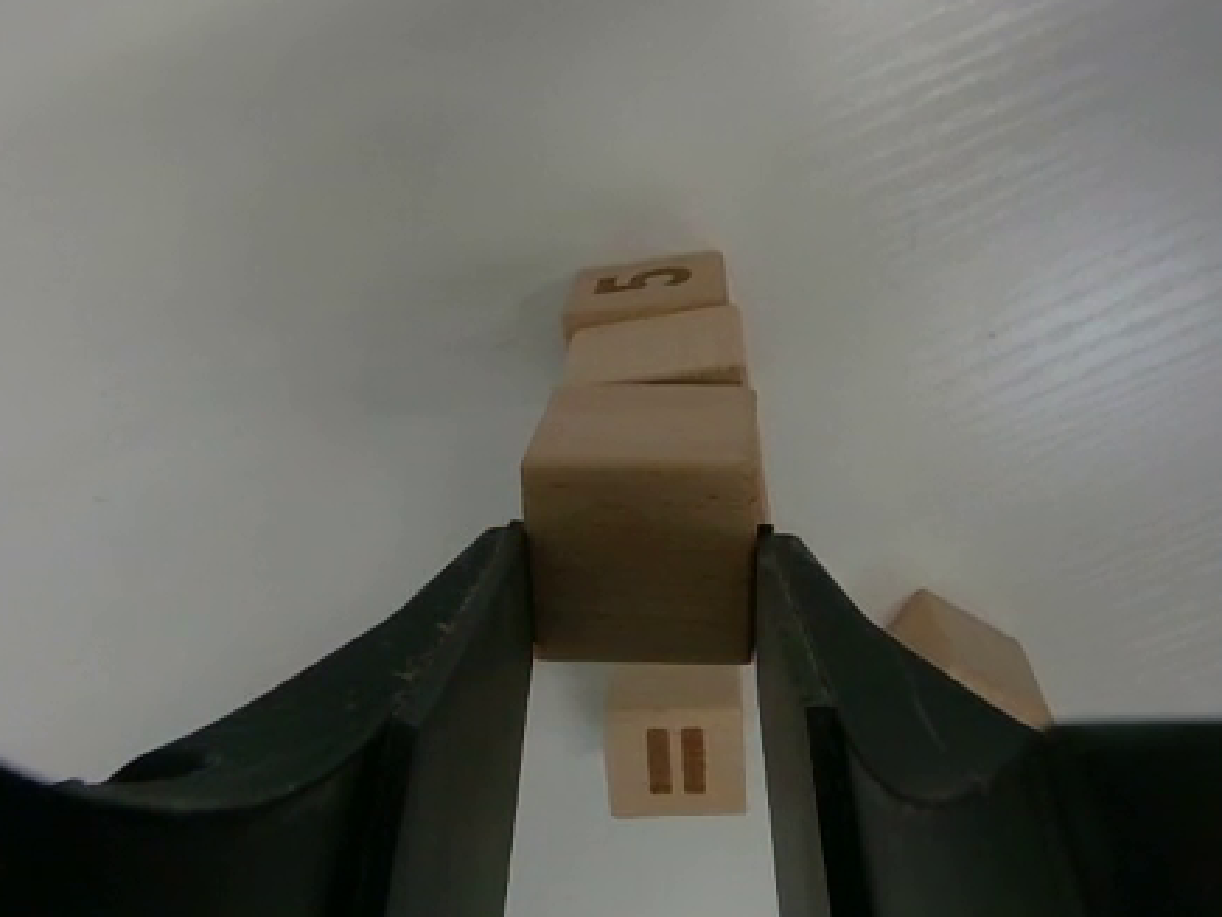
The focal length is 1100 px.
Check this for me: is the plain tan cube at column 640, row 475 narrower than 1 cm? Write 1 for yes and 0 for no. 0
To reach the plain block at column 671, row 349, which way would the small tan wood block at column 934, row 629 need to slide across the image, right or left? Left
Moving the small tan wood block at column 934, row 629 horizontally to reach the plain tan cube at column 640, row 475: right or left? Left
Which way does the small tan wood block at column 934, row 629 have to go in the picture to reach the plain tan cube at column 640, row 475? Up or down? Up
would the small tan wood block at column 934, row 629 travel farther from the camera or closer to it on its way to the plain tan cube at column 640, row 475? Closer
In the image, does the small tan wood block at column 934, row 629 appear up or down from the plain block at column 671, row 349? Down
